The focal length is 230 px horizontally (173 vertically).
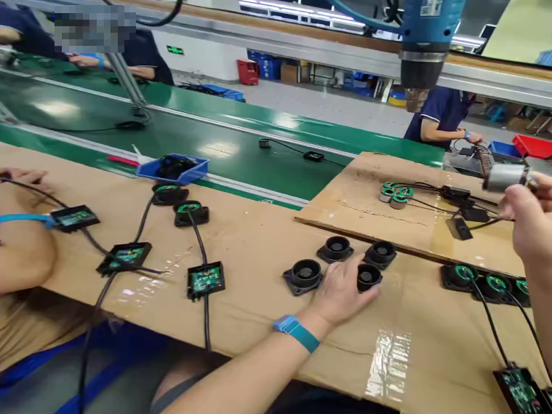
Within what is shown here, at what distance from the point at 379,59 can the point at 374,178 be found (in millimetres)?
465

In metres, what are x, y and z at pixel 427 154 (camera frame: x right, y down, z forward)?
(0.762, -0.360, 0.993)

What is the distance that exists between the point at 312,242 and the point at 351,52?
1.703 feet

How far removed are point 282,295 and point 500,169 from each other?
1.498ft

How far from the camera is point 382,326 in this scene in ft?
1.302

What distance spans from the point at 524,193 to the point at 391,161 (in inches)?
28.68

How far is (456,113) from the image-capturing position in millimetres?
899

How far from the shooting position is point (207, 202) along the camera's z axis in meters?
0.734

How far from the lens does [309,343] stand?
37.5 centimetres

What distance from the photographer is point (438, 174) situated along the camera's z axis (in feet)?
2.369

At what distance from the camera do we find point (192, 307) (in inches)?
19.57

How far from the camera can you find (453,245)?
461 millimetres

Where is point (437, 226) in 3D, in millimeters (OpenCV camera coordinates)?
(410, 75, 512)

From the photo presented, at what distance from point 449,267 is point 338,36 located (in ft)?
2.037

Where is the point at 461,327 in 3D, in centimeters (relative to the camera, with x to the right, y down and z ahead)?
(32.5, 29.8, 35.4)

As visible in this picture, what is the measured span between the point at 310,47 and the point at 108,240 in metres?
0.637

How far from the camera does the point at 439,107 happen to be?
0.875 metres

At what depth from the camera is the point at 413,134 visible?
1042 mm
